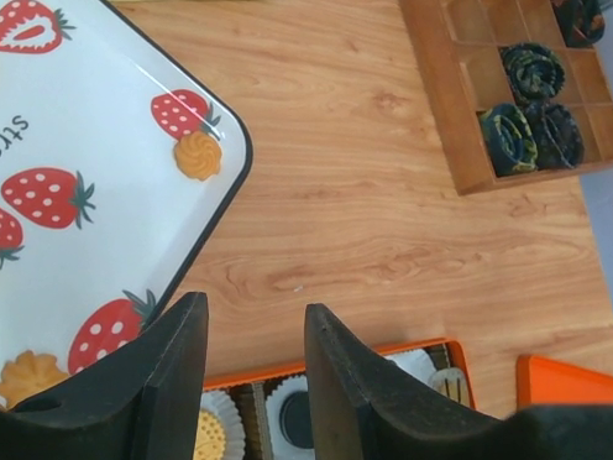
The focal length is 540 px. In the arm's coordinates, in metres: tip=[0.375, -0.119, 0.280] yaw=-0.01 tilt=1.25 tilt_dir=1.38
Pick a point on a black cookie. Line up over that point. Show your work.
Black cookie: at (295, 421)
Spot straight below the gripper: (73, 372)
Gap right in the image ≈ 0.177 m
Gap up in the image ≈ -0.028 m
Image right, in the arm's axes = (cos(yaw), sin(yaw)) = (cos(-0.01), sin(-0.01)) = (1.000, -0.010)
Image up, in the arm's axes = (-sin(yaw), cos(yaw)) = (0.010, 1.000)
Move = gap right * image right + gap up * image up = 0.177 * (1.000, -0.010) + (-0.028) * (0.010, 1.000) = (0.177, -0.030) m
Target = tip + move = (0.375, -0.119) + (0.177, -0.030) = (0.552, -0.149) m
Length of the move = sqrt(0.177^2 + (-0.030)^2) = 0.180 m
Lined up to begin with (within 0.02 m)? 0.180 >= 0.02, so no
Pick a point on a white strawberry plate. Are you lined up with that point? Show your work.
White strawberry plate: at (94, 99)
Spot straight below the gripper: (73, 372)
Gap right in the image ≈ -0.012 m, ignoring height (the point only appears right of the landing spot because of the viewpoint)
Gap up in the image ≈ 0.210 m
Image right, in the arm's axes = (cos(yaw), sin(yaw)) = (cos(-0.01), sin(-0.01)) = (1.000, -0.010)
Image up, in the arm's axes = (-sin(yaw), cos(yaw)) = (0.010, 1.000)
Move = gap right * image right + gap up * image up = -0.012 * (1.000, -0.010) + 0.210 * (0.010, 1.000) = (-0.010, 0.210) m
Target = tip + move = (0.375, -0.119) + (-0.010, 0.210) = (0.365, 0.091) m
Length of the move = sqrt((-0.010)^2 + 0.210^2) = 0.210 m
Lined up (within 0.02 m)? 0.210 >= 0.02, so no
